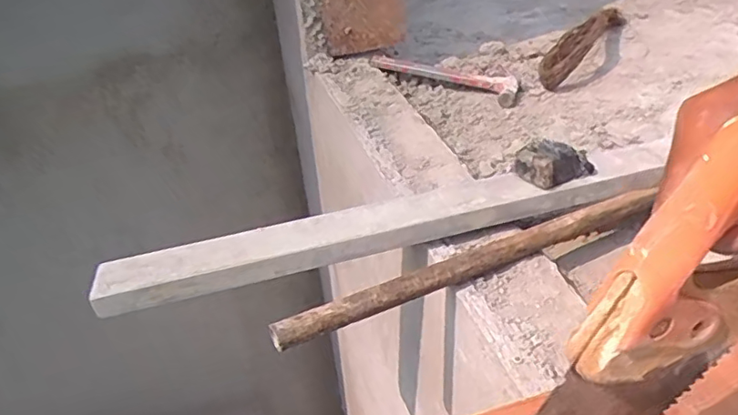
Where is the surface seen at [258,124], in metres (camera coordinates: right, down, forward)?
(-0.316, -0.238, 1.637)

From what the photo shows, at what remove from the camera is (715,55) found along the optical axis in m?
1.166

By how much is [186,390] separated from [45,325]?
1.760ft

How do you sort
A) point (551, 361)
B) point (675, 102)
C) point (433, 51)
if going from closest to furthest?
point (551, 361) → point (675, 102) → point (433, 51)

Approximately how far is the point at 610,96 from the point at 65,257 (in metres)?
1.517

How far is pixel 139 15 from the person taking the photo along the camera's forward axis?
1.148m

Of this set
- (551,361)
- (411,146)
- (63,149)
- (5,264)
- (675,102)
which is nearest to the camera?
(551,361)

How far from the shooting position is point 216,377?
6.812 feet

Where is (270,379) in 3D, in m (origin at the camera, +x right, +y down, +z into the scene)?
(-0.374, 0.650, 2.174)

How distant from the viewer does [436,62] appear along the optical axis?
3.834 feet

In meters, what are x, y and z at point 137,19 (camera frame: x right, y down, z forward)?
(-0.465, -0.377, 1.151)

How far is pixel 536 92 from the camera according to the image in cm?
104.8

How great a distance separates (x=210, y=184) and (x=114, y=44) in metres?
0.678

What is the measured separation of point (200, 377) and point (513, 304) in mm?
1734

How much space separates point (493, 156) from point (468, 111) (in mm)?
147

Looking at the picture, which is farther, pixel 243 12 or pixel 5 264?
pixel 5 264

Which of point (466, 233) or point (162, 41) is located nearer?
point (466, 233)

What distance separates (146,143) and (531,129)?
3.534 feet

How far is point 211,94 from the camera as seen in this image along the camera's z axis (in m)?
1.469

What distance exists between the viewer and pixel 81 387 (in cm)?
189.9

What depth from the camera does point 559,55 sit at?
1.113 meters

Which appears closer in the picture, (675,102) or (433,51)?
(675,102)

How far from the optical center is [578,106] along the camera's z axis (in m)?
1.013
